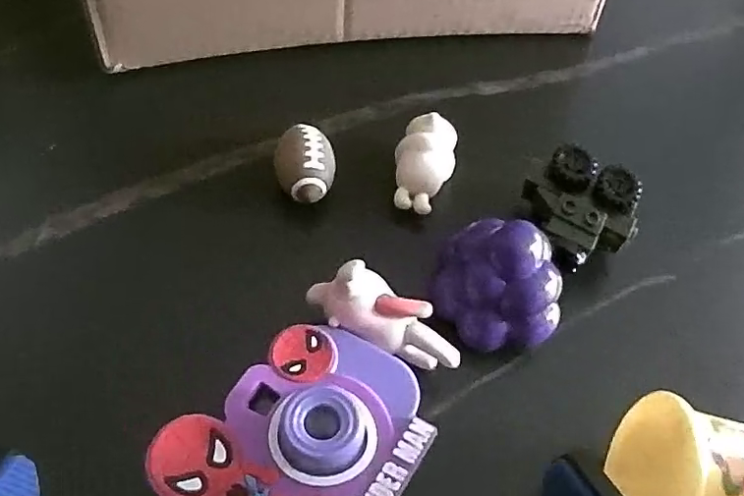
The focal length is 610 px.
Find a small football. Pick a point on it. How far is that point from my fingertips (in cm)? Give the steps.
Where the fingertips would meet: at (285, 434), depth ~ 13.1 cm
Small football: at (304, 157), depth ~ 19.1 cm
Ahead = object depth - fingertip depth = 19.1 - 13.1 = 6.0 cm
Right of the fingertips ~ 0.6 cm
Down from the fingertips ~ -7.3 cm
Distance = sqrt(ahead**2 + right**2 + down**2) = sqrt(6.0**2 + 0.6**2 + (-7.3)**2) = 9.5 cm
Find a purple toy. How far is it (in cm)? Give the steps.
Position in the image: (494, 285)
Edge pixels: (495, 218), (495, 350)
Size in pixels = 350 - 218 = 132 px
True size ~ 3.6 cm
Depth = focal length * true size / size in pixels = 610 * 3.6 / 132 = 16.6 cm
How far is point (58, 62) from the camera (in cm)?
26.0
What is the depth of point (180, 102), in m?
0.234
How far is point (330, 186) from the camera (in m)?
0.205
